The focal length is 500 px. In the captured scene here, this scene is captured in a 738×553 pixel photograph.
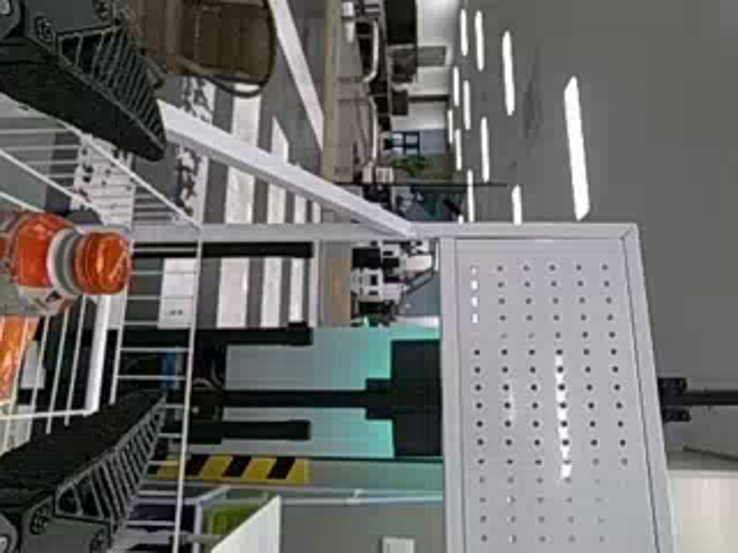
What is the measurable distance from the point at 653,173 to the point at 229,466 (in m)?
2.865

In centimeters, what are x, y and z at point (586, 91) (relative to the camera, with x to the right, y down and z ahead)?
(178.1, -152.1, 409.2)

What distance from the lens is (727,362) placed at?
2.310 m

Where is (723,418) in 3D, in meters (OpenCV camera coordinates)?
(1.628, 0.654, 2.310)

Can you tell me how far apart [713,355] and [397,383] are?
188.0 centimetres

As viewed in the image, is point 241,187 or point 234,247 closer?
point 234,247

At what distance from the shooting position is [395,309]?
29.413 ft

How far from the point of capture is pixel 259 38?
6.009 feet

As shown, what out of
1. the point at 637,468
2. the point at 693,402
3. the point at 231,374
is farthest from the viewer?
the point at 231,374

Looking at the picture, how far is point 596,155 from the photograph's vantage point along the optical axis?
3.874 m

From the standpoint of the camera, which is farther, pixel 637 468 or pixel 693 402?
pixel 693 402

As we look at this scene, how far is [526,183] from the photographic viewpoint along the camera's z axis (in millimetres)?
5728

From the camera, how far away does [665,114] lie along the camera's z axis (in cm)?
293.1

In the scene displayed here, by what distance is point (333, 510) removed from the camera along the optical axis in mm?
2010

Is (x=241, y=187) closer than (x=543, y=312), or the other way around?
(x=543, y=312)

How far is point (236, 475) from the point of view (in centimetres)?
204.0

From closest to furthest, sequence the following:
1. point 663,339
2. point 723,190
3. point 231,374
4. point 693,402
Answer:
point 693,402 < point 231,374 < point 723,190 < point 663,339

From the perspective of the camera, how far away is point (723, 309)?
2361 mm

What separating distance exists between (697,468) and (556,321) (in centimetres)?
202.8

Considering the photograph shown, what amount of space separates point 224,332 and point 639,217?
293.6 cm

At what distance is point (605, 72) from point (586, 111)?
0.371 meters

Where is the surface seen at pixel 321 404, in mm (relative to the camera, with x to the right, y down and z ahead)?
(-131, 351, 1369)

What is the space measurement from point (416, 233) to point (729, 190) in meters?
2.512
